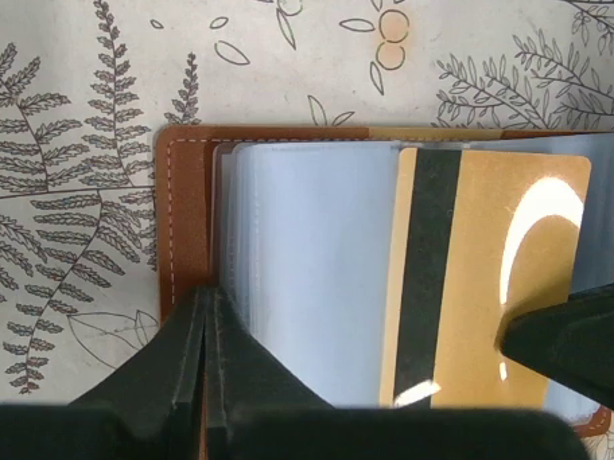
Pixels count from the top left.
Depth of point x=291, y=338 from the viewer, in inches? 5.7 in.
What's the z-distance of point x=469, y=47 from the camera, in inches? 7.0 in.
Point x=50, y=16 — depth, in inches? 5.0 in.
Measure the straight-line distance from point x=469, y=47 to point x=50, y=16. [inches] 4.6 in.
